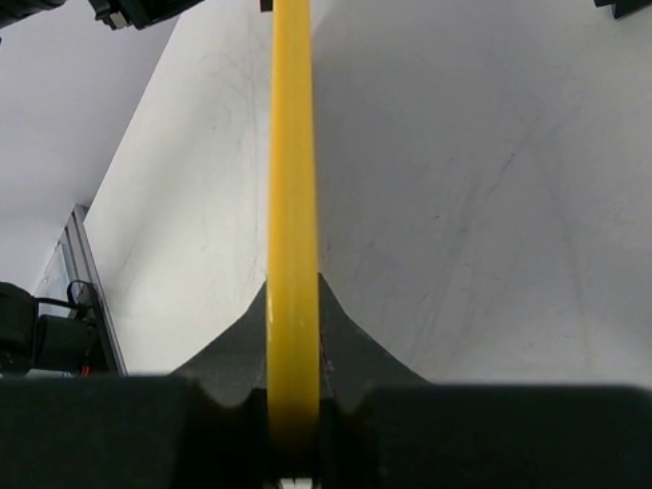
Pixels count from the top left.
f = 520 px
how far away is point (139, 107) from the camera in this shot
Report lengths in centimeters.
74.0 cm.
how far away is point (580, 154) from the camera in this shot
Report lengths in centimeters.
25.3 cm.
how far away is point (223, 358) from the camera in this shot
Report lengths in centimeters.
8.9 cm.
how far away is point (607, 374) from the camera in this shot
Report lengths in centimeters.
22.3 cm.
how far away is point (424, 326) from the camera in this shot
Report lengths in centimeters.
29.4 cm.
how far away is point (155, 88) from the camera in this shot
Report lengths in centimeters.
70.8 cm.
